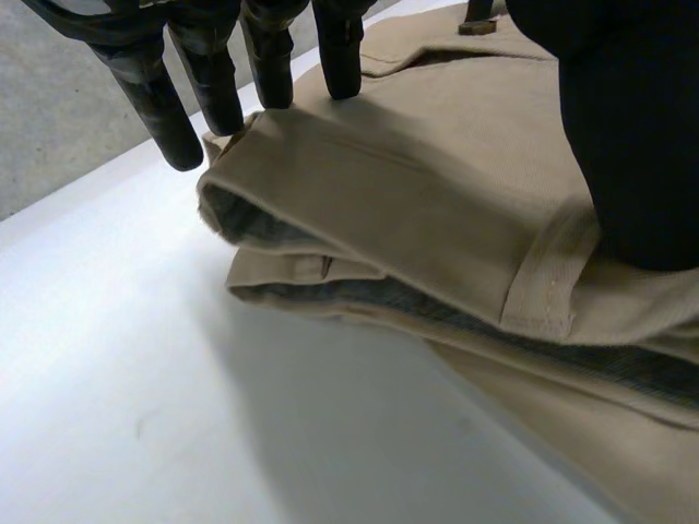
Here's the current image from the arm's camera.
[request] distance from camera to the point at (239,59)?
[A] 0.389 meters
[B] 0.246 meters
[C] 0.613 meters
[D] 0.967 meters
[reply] [C] 0.613 meters
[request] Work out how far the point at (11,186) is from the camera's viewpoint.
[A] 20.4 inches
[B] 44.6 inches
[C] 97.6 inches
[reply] [A] 20.4 inches
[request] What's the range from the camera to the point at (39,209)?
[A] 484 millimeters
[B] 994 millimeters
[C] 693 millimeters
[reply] [A] 484 millimeters
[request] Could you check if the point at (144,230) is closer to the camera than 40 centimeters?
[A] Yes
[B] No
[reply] [A] Yes
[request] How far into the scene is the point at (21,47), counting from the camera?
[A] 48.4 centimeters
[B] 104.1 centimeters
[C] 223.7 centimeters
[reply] [A] 48.4 centimeters
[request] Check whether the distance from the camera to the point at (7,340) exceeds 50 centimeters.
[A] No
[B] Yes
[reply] [A] No
